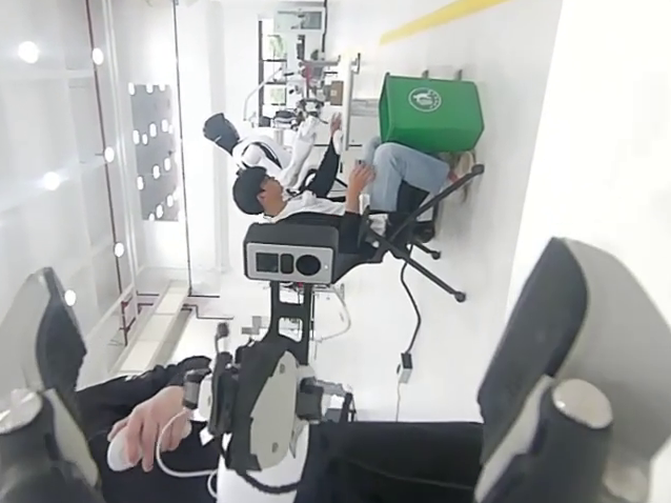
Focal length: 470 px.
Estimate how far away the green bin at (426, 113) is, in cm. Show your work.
Real span ≈ 49.2 cm
Opposite edges: (379, 111), (482, 119)
Span in pixels = sqrt((482 - 379)^2 + (119 - 111)^2) = 103 px
Depth = focal length * real span / span in pixels = 470 * 49.2 / 103 = 224.5 cm
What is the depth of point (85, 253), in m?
6.737
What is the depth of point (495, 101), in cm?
213.3
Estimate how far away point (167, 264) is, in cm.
794.3
